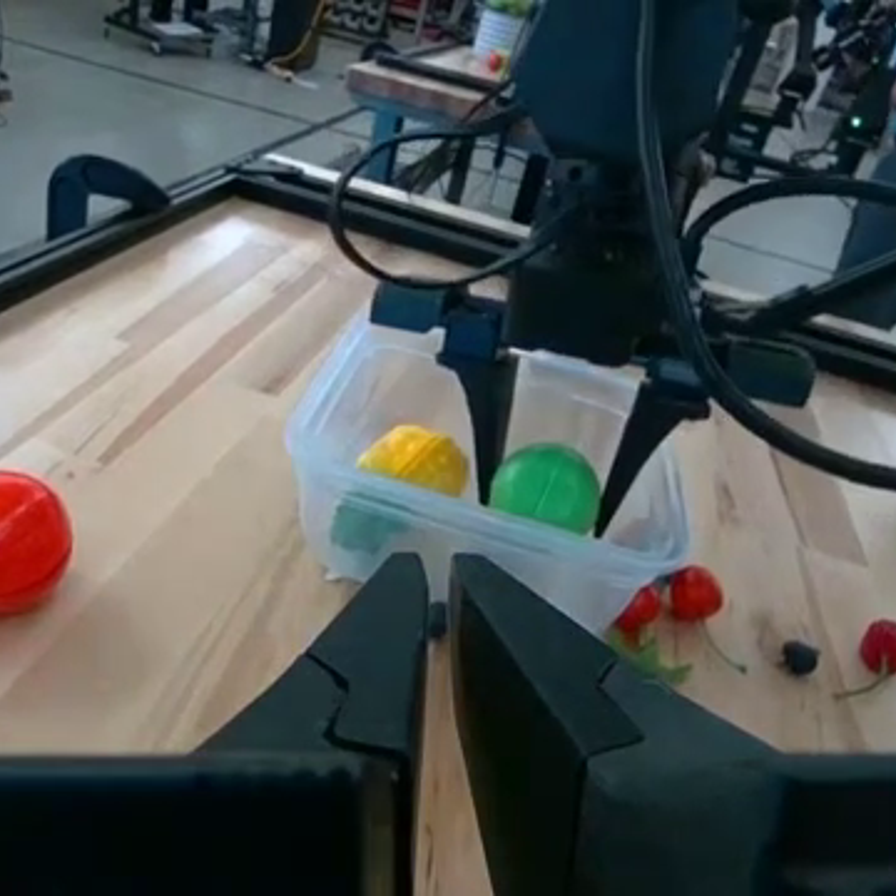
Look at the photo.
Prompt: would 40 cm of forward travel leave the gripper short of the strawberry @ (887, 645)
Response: No.

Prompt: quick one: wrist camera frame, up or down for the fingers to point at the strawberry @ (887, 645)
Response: Down.

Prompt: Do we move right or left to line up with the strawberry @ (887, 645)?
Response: Right.

